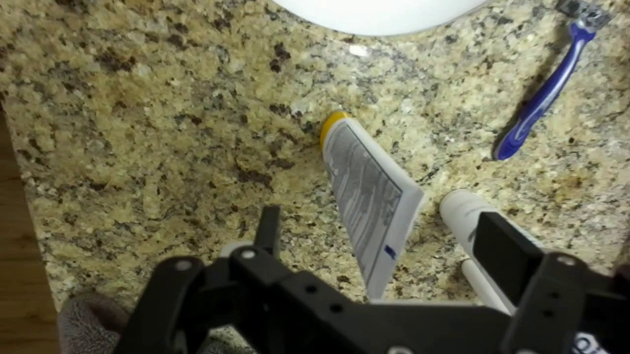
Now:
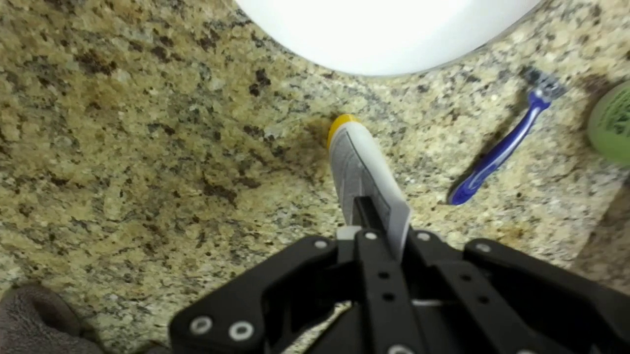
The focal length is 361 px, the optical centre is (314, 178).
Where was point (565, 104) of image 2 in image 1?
[612, 34]
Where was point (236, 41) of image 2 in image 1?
[249, 17]
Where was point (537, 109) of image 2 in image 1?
[581, 42]
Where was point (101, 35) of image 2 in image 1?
[117, 31]
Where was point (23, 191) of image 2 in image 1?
[65, 200]
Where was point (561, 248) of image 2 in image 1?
[627, 193]
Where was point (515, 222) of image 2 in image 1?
[571, 170]
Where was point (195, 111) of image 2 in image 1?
[218, 96]
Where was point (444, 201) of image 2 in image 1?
[489, 158]
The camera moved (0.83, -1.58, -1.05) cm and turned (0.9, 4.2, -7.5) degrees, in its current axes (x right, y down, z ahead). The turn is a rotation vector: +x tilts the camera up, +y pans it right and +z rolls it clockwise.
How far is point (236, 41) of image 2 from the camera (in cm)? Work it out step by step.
Match in image 1: (249, 17)
Lens distortion: small
With the camera's turn undone = (249, 17) rotated by (-0.9, -4.2, 7.5) degrees = (243, 13)
Disparity in y = 13 − 41 = -28 px
Pixels from centre = 13 − 178 = -165 px
Depth = (focal length × move down − pixels from centre × move ahead) ÷ disparity = (361 × (-1.58) − (-165) × (-1.05)) ÷ (-28) = (-570.38 − 173.25) ÷ (-28) = -743.63 ÷ (-28) = 26.6 cm
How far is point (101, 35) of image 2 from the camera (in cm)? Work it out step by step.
Match in image 1: (117, 31)
Lens distortion: small
With the camera's turn undone = (117, 31) rotated by (-0.9, -4.2, 7.5) degrees = (104, 5)
Disparity in y = 5 − 35 = -30 px
Pixels from centre = 5 − 178 = -173 px
Depth = (focal length × move down − pixels from centre × move ahead) ÷ disparity = (361 × (-1.58) − (-173) × (-1.05)) ÷ (-30) = (-570.38 − 181.65) ÷ (-30) = -752.03 ÷ (-30) = 25.1 cm
